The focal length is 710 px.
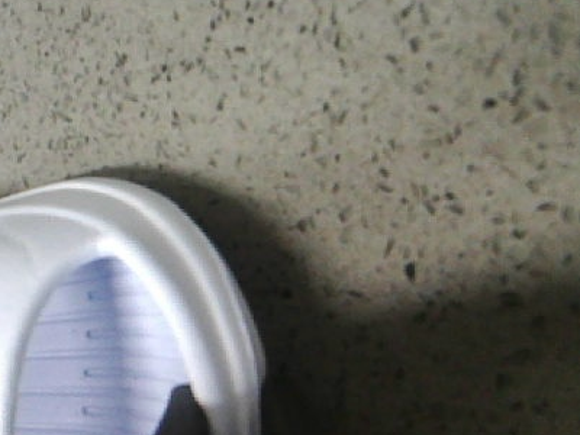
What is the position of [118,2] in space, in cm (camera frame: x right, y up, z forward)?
(-4.0, 5.1, 16.7)

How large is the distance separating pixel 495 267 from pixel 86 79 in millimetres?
110

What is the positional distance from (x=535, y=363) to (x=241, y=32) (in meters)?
0.08

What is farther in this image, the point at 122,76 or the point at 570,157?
the point at 122,76

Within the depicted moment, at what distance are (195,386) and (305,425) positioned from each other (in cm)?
2.1

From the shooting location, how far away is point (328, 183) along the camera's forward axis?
0.13 m

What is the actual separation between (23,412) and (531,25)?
13.2 centimetres

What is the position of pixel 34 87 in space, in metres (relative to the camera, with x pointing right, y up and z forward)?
(-0.068, 0.035, 0.186)

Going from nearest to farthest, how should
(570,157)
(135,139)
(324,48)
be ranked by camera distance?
(570,157) < (324,48) < (135,139)

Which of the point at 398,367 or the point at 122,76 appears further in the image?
the point at 122,76

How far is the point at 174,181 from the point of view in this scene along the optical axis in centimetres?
15.5

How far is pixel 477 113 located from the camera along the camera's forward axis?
116 millimetres

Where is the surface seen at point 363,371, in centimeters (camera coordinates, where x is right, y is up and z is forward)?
(1.3, -2.7, 12.6)

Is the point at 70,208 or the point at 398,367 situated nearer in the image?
the point at 398,367

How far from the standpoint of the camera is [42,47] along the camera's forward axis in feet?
0.60

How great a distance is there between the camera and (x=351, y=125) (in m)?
0.13

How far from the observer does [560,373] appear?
108 millimetres

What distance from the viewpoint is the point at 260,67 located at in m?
0.14

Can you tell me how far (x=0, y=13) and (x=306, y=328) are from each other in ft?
0.43

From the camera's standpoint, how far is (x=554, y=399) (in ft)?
0.35

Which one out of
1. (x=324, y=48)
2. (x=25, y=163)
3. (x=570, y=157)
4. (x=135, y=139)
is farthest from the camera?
(x=25, y=163)

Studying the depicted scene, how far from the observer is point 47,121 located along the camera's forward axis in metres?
0.18

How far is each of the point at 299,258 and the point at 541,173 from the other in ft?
0.15
